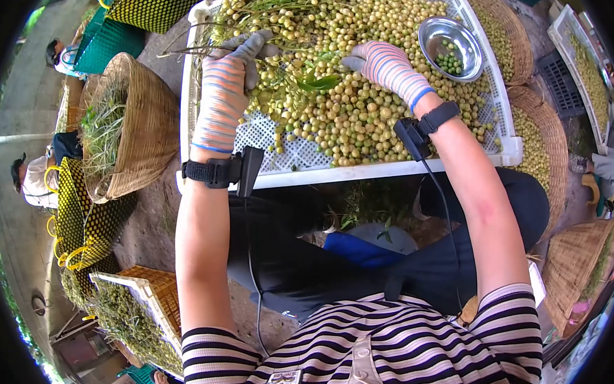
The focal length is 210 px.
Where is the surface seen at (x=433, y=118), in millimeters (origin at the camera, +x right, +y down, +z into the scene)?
(167, -96, 235)

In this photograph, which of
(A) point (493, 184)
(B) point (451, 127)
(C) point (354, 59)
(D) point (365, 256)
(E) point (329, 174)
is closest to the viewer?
(A) point (493, 184)

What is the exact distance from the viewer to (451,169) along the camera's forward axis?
24.5 centimetres

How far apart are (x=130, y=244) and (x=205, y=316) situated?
1.365 metres

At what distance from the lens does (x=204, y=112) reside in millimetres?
207

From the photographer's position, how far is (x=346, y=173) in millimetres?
391

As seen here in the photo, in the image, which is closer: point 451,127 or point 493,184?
point 493,184

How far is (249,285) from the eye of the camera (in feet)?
1.128

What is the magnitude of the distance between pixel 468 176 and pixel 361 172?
200mm

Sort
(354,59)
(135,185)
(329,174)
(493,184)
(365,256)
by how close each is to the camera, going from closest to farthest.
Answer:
(493,184) < (354,59) < (329,174) < (365,256) < (135,185)

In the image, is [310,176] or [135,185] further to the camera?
[135,185]

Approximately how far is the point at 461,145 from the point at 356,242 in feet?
1.249

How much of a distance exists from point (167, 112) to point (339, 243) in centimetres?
76.2

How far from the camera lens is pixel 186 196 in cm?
22.8

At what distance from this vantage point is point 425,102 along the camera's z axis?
23.7cm

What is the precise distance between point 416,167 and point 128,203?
1310 mm

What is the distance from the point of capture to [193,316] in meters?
0.192

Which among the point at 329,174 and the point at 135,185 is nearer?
the point at 329,174

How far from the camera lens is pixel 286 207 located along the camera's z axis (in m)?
0.607

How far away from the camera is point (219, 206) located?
253 mm

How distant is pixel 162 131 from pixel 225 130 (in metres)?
0.612

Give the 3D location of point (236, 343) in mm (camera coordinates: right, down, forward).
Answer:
(-84, 179, 196)

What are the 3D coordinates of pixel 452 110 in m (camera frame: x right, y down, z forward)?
(0.195, -0.108, 0.224)
